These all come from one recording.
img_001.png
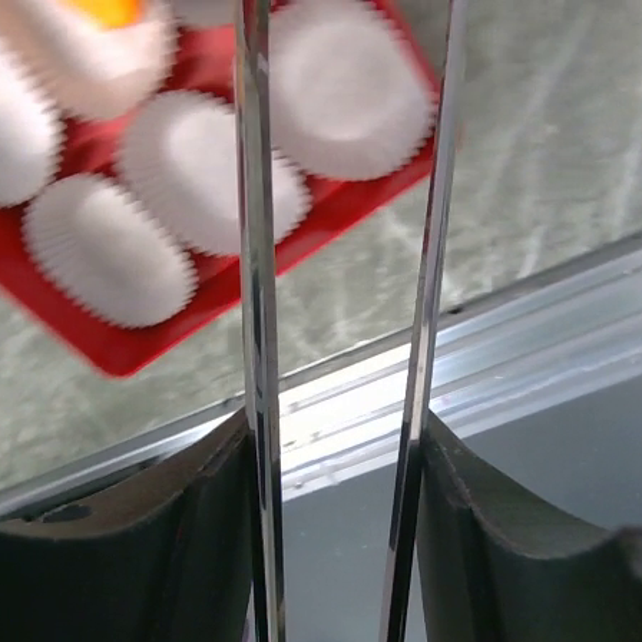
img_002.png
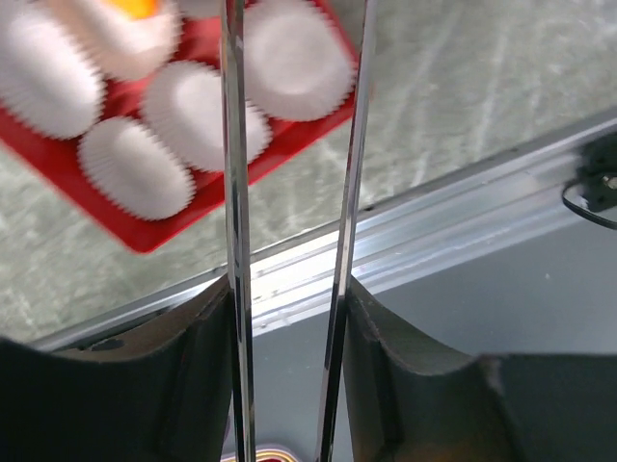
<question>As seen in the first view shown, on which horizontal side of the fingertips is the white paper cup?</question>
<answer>left</answer>
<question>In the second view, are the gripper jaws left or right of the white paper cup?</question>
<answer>right</answer>
